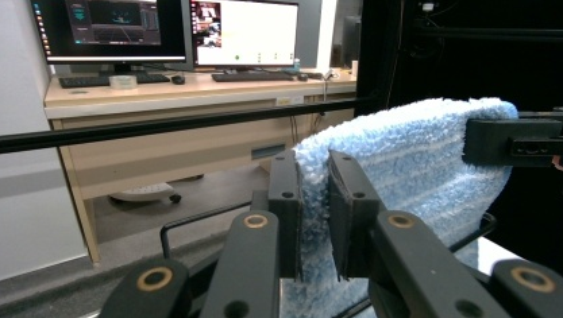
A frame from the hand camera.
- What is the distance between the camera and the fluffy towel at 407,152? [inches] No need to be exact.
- Around 5 inches.
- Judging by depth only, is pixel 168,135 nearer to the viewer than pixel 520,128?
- Nope.
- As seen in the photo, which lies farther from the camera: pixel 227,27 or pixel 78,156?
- Looks like pixel 227,27.
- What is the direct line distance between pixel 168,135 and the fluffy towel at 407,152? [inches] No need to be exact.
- Around 50 inches, point to point.
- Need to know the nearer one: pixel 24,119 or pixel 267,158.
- Closer: pixel 24,119
